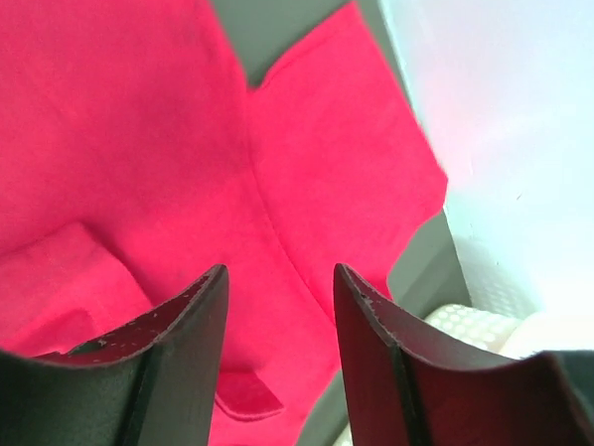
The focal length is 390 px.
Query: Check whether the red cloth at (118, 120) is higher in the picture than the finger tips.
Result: Yes.
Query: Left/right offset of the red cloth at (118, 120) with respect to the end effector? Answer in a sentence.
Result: The sideways correction needed to align the end effector with the red cloth at (118, 120) is 71 millimetres left.
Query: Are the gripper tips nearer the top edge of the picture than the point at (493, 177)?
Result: No.
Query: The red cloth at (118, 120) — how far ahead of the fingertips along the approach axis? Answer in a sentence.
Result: The remaining forward travel before the fingers are even with the red cloth at (118, 120) is 61 millimetres.
